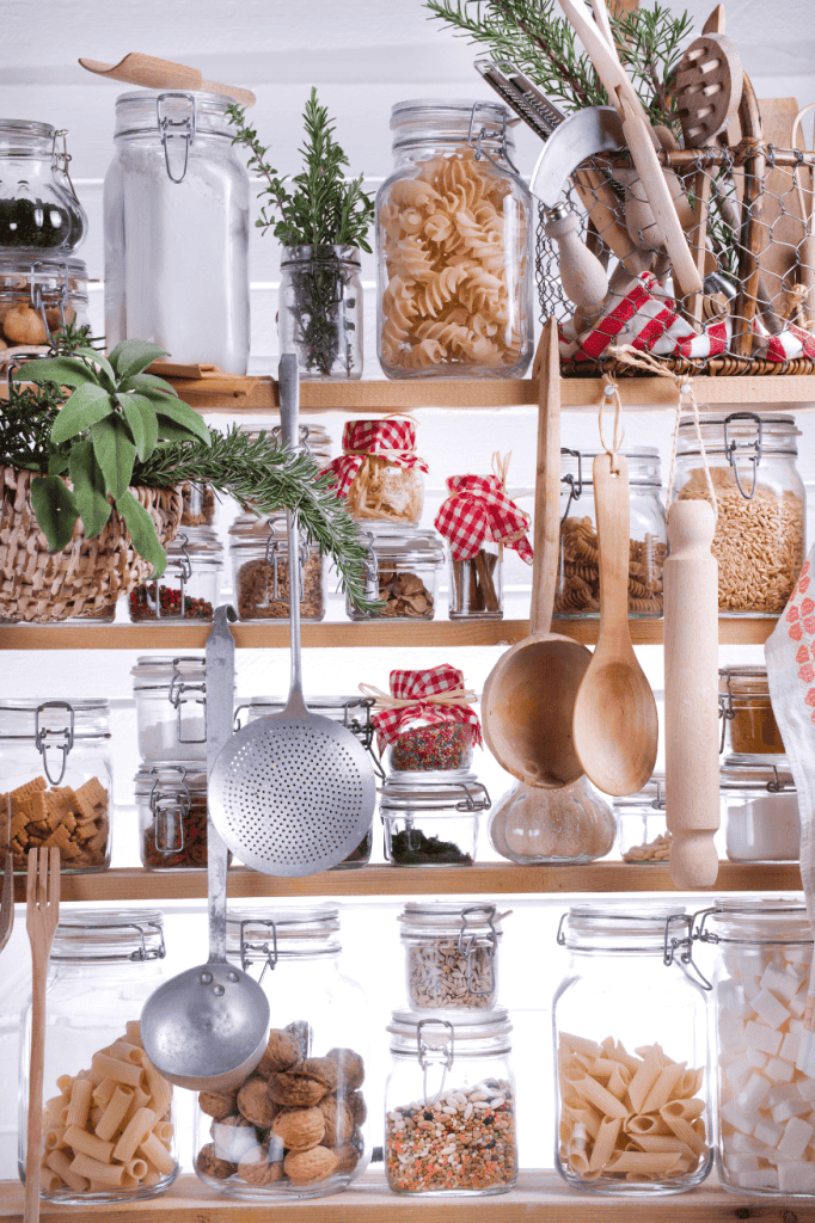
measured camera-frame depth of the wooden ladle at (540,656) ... 48 in
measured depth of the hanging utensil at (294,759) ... 48 in
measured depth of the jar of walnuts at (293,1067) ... 48 in
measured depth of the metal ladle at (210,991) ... 48 in
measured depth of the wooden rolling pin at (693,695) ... 46 in
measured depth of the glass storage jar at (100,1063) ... 49 in
